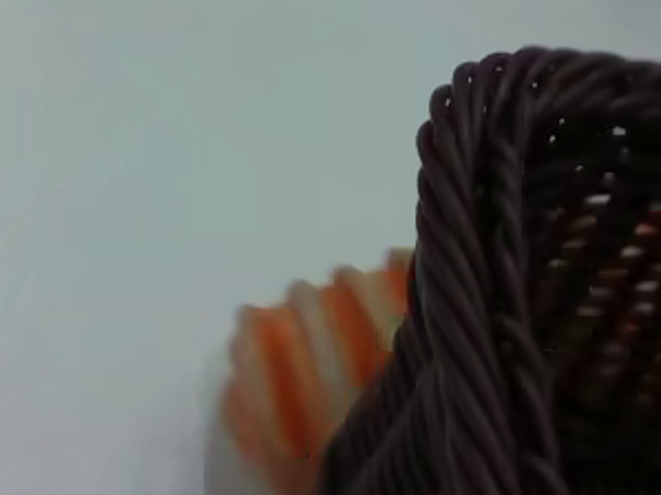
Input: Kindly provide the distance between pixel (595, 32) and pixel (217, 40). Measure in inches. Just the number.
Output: 5.2
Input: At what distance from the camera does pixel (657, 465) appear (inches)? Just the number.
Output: 14.9
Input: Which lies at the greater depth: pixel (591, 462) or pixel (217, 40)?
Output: pixel (217, 40)
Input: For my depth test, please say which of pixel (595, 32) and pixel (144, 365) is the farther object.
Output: pixel (595, 32)
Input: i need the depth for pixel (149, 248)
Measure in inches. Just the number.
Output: 16.8
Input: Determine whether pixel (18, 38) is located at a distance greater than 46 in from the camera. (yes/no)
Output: no
